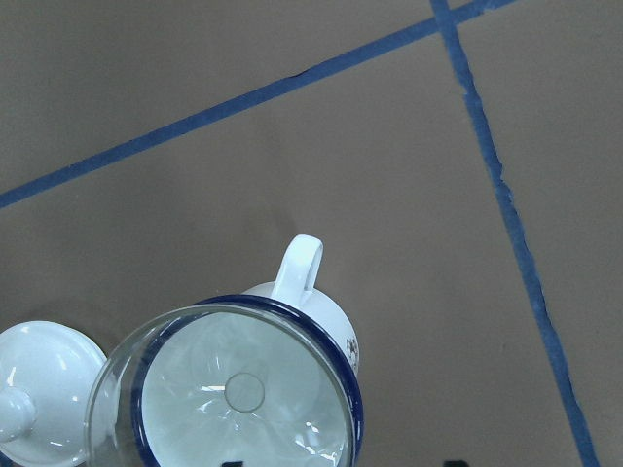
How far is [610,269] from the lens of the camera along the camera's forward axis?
27.4 centimetres

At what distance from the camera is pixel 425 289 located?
0.955ft

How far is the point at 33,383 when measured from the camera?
1.016 ft

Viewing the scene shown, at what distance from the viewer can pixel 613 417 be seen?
27.8cm

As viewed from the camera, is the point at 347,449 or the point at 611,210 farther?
the point at 611,210

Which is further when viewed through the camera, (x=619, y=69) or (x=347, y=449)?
(x=619, y=69)

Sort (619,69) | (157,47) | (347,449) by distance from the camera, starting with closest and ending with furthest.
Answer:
(347,449), (619,69), (157,47)

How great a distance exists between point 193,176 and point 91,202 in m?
0.08

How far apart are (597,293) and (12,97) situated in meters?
0.42

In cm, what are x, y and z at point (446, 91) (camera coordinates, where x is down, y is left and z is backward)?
(-9.0, -8.5, -28.3)

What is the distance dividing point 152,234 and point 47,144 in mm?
103

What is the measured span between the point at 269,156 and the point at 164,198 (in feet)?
0.26

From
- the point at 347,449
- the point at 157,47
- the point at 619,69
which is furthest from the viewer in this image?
the point at 157,47

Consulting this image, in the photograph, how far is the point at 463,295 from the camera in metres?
0.29

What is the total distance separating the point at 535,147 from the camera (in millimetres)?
277

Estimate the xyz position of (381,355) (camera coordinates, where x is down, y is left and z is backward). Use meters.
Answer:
(0.079, -0.046, -0.298)

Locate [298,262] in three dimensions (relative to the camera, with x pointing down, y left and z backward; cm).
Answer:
(1.4, 0.7, -22.8)

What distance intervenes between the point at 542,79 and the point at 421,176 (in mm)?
93

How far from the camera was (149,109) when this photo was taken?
31.3 centimetres

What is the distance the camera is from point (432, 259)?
0.29m

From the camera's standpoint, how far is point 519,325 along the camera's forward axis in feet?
0.93

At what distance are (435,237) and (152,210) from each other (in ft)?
0.64

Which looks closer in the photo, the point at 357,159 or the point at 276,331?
the point at 276,331
